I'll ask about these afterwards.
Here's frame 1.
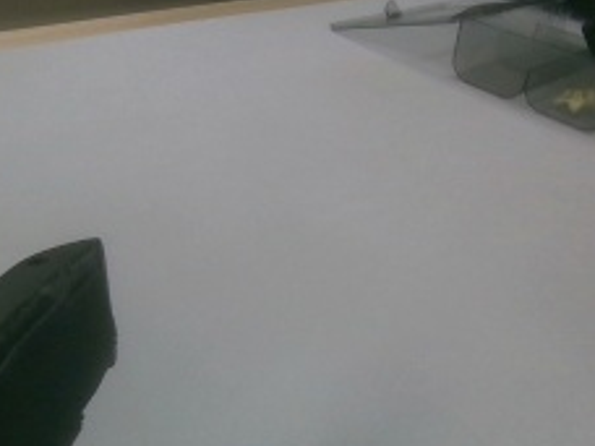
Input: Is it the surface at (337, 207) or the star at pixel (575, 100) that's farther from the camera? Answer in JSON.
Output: {"result": "star at pixel (575, 100)"}
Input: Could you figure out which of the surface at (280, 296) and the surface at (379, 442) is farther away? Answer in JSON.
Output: {"result": "surface at (280, 296)"}
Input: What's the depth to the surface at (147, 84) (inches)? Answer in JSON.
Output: {"result_in": 14}
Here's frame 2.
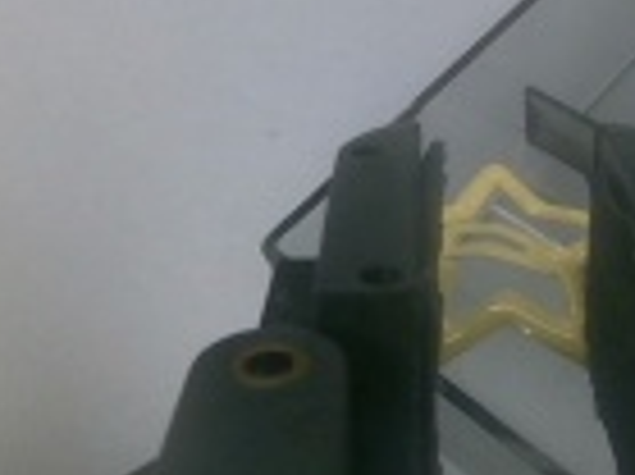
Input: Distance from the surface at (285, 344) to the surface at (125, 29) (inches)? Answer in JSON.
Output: {"result_in": 7}
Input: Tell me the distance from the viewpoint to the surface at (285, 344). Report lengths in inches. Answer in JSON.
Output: {"result_in": 3}
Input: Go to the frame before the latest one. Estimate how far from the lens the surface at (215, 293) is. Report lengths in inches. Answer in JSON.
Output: {"result_in": 8}
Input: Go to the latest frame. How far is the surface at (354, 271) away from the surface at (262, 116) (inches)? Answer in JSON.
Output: {"result_in": 6}
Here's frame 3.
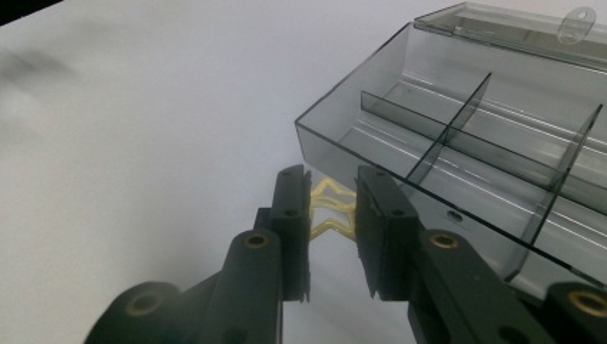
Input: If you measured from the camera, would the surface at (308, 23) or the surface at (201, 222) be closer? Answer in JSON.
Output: {"result": "surface at (201, 222)"}
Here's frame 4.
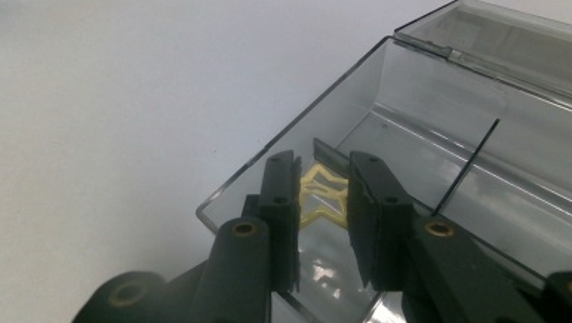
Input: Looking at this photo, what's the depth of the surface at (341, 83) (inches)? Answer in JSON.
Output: {"result_in": 6}
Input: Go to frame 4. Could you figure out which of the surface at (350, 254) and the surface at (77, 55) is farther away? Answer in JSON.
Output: {"result": "surface at (77, 55)"}
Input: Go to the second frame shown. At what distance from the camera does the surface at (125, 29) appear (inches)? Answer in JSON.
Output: {"result_in": 10}
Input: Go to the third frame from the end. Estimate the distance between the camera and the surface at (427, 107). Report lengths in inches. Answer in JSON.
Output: {"result_in": 6}
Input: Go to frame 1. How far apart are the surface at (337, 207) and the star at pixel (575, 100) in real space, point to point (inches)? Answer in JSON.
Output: {"result_in": 8}
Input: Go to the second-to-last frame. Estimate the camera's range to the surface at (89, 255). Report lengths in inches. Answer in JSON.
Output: {"result_in": 7}
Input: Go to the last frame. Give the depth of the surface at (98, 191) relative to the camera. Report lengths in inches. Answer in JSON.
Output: {"result_in": 7}
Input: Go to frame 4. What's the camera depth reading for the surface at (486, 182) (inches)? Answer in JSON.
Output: {"result_in": 6}
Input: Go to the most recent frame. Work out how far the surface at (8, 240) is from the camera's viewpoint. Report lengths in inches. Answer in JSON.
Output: {"result_in": 6}
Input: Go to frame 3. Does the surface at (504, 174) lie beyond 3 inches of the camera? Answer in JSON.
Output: {"result": true}
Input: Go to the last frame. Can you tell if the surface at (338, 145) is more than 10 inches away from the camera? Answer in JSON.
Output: {"result": false}
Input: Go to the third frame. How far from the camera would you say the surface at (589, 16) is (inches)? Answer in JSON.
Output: {"result_in": 10}
